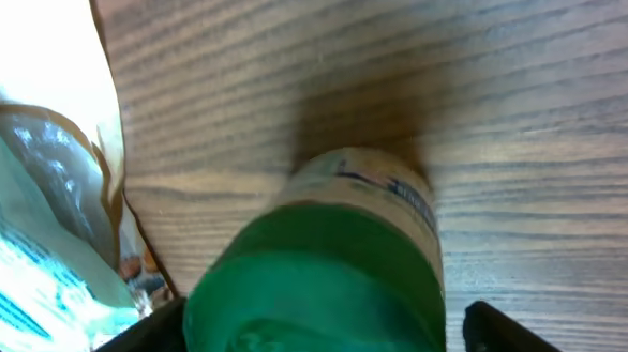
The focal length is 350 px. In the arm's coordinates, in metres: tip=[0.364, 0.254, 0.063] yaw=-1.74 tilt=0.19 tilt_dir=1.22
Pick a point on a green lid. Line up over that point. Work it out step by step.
Green lid: pixel (315, 310)
Where the gripper would land: (368, 210)
Error right in the image ~ -0.001 m
Error up in the image ~ 0.022 m (measured parallel to the ground, though from here the point appears below the landing spot)
Image right, in the arm's axes = (cos(yaw), sin(yaw)) = (cos(-1.74), sin(-1.74)) = (-0.168, -0.986)
Image up, in the arm's axes = (-sin(yaw), cos(yaw)) = (0.986, -0.168)
Move = error right * image right + error up * image up = -0.001 * (-0.168, -0.986) + 0.022 * (0.986, -0.168) = (0.022, -0.003) m
Goal = tip + move = (0.364, 0.254) + (0.022, -0.003) = (0.386, 0.251) m
Length of the move = sqrt(0.022**2 + (-0.003)**2) = 0.022 m
Lined up already (within 0.02 m)? 0.022 >= 0.02, so no
